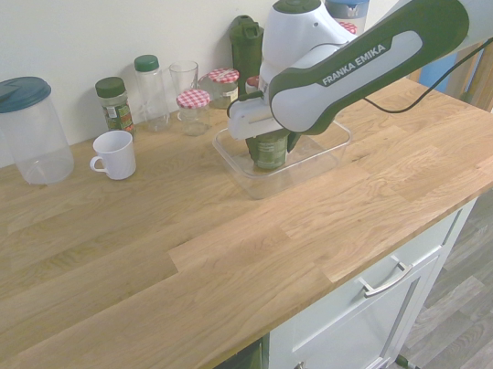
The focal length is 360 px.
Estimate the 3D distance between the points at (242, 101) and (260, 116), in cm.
5.0
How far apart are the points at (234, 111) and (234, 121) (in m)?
0.017
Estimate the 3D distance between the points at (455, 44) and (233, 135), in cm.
39.0
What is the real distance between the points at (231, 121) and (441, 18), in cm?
38.1
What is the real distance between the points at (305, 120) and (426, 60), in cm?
15.6
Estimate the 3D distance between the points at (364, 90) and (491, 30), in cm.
12.3
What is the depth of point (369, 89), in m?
0.404
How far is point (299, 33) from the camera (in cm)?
51.5
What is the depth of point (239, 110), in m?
0.636
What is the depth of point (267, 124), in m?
0.678
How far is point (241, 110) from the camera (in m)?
0.634
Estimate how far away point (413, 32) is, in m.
0.347
